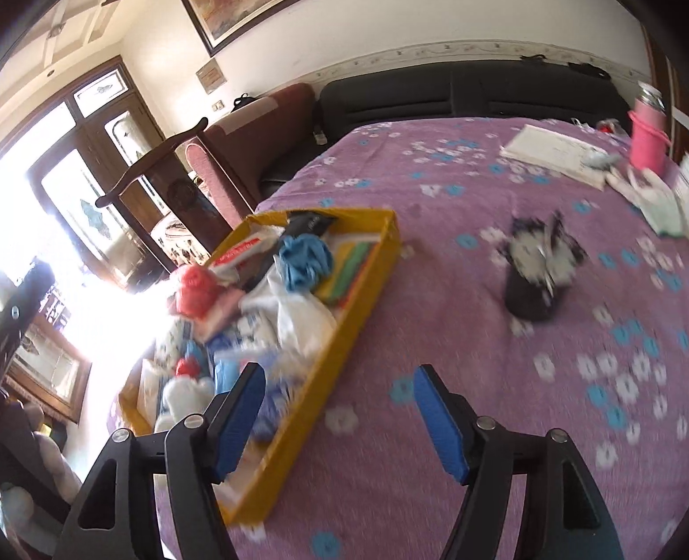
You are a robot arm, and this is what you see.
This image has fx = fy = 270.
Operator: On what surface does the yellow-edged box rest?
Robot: It rests on a table covered with a purple floral cloth.
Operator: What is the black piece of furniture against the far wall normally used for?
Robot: Sitting or lounging
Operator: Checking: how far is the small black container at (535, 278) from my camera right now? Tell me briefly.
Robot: Close to 6.1 inches.
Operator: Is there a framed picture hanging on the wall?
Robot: Yes, a framed picture hangs on the wall.
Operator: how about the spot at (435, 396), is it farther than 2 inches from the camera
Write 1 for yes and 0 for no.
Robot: 1
